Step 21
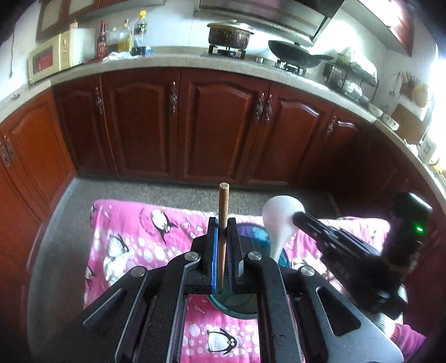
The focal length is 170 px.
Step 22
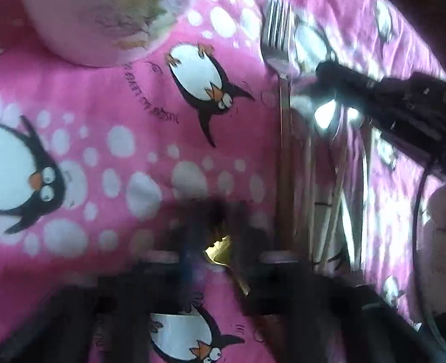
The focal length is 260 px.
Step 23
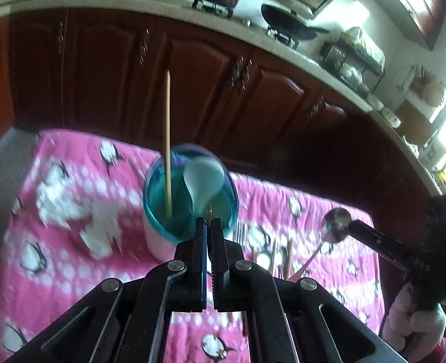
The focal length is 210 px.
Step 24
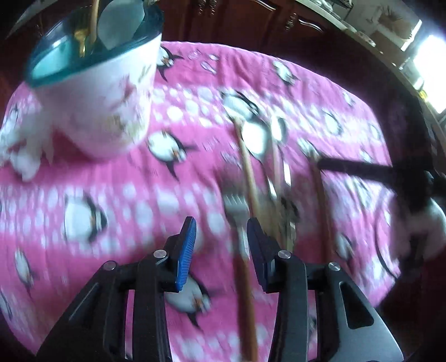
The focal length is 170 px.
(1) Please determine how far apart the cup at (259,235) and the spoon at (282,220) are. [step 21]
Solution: 0.041 metres.
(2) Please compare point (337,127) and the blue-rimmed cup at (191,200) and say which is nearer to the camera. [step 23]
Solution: The blue-rimmed cup at (191,200).
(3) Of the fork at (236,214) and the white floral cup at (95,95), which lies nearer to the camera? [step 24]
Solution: The white floral cup.
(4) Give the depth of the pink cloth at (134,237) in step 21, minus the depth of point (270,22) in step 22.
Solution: 0.110 metres.
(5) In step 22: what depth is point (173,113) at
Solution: 0.127 metres.
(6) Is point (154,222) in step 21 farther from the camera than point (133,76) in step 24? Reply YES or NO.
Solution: YES.
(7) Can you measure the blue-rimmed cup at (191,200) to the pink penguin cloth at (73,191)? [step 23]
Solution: 0.190 metres.
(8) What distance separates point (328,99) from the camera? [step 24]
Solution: 0.258 metres.
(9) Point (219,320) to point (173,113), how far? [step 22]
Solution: 0.109 metres.
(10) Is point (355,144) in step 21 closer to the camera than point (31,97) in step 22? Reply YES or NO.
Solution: NO.
